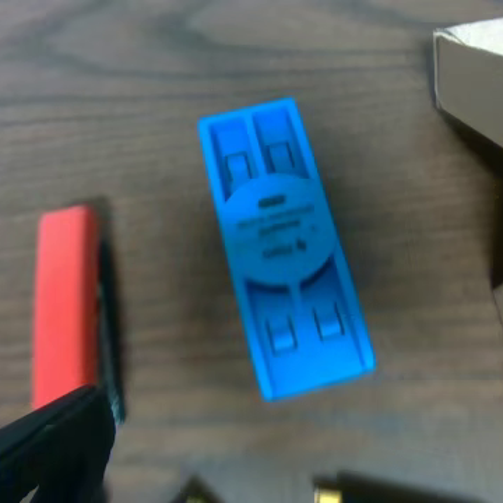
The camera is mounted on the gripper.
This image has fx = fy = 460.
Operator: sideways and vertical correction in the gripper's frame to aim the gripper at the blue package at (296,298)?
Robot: 0.3 inches to the left, 1.4 inches down
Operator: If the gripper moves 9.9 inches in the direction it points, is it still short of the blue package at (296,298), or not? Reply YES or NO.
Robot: NO
